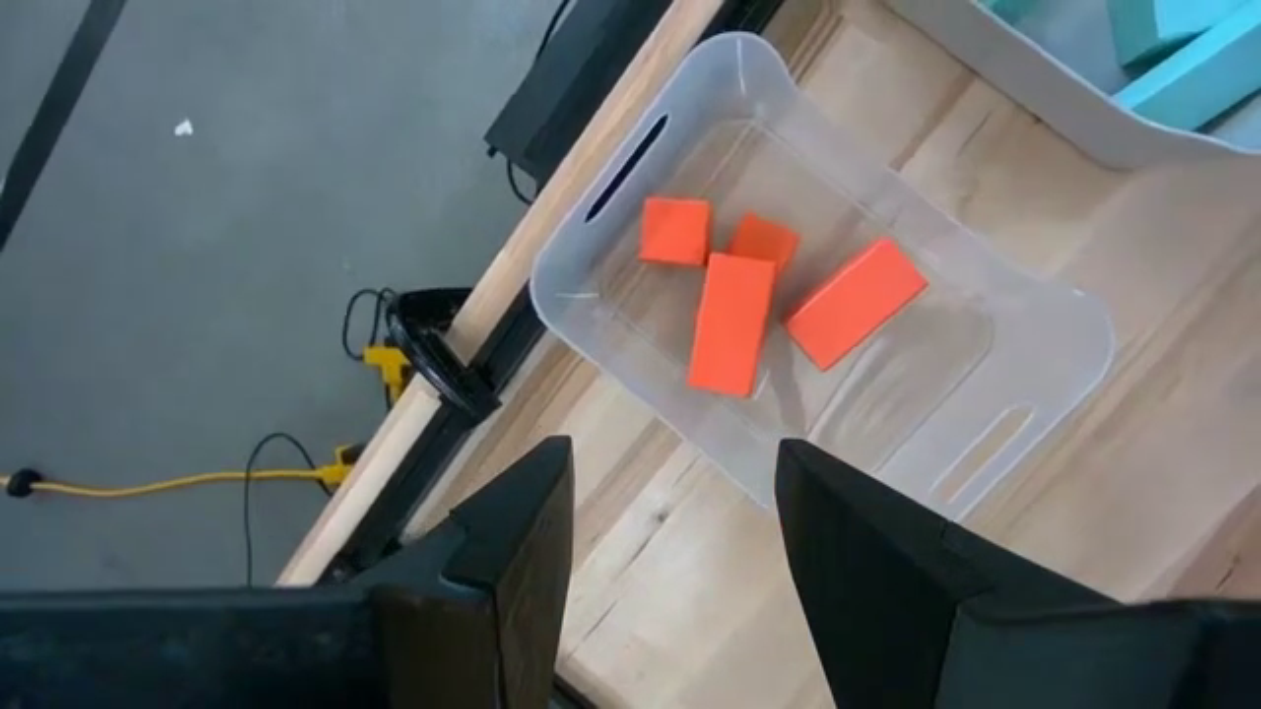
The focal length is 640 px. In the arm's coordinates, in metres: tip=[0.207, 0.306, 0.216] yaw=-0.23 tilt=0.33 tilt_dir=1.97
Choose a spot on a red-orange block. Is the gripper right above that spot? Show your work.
Red-orange block: at (877, 282)
Spot straight below the gripper: (740, 365)
Gap right in the image ≈ 0.061 m
Gap up in the image ≈ 0.039 m
Image right, in the arm's axes = (cos(yaw), sin(yaw)) = (cos(-0.23), sin(-0.23)) = (0.974, -0.228)
Image up, in the arm's axes = (-sin(yaw), cos(yaw)) = (0.228, 0.974)
Move = gap right × image right + gap up × image up = 0.061 × (0.974, -0.228) + 0.039 × (0.228, 0.974) = (0.068, 0.024) m
Goal = tip + move = (0.207, 0.306) + (0.068, 0.024) = (0.275, 0.330) m
Distance to move = √(0.068² + 0.024²) = 0.072 m
Lined up (within 0.02 m)? 0.072 ≥ 0.02, so no
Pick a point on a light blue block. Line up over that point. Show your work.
Light blue block: at (1206, 77)
Spot straight below the gripper: (740, 365)
Gap right in the image ≈ 0.182 m
Gap up in the image ≈ 0.120 m
Image right, in the arm's axes = (cos(yaw), sin(yaw)) = (cos(-0.23), sin(-0.23)) = (0.974, -0.228)
Image up, in the arm's axes = (-sin(yaw), cos(yaw)) = (0.228, 0.974)
Move = gap right × image right + gap up × image up = 0.182 × (0.974, -0.228) + 0.120 × (0.228, 0.974) = (0.205, 0.075) m
Goal = tip + move = (0.207, 0.306) + (0.205, 0.075) = (0.412, 0.381) m
Distance to move = √(0.205² + 0.075²) = 0.218 m
Already lined up (within 0.02 m)? 0.218 ≥ 0.02, so no
